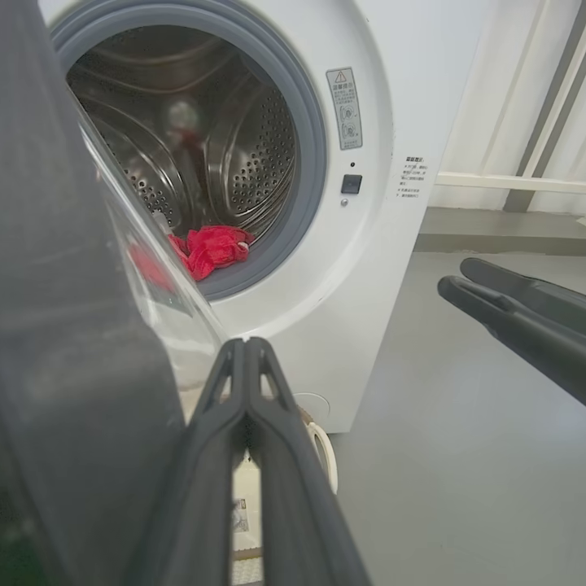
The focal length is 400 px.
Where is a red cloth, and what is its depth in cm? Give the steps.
Position in the image: (214, 249)
Edge pixels: (206, 226), (224, 266)
Apparent size = √((224 - 206)² + (266 - 226)²) = 44 px
Physical size ≈ 6.0 cm
Depth = focal length × physical size / apparent size = 400 × 6.0 / 44 = 54.5 cm
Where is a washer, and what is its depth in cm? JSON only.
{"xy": [326, 165], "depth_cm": 43.2}
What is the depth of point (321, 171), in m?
0.430
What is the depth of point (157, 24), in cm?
33.9
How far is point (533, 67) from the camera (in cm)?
121.0
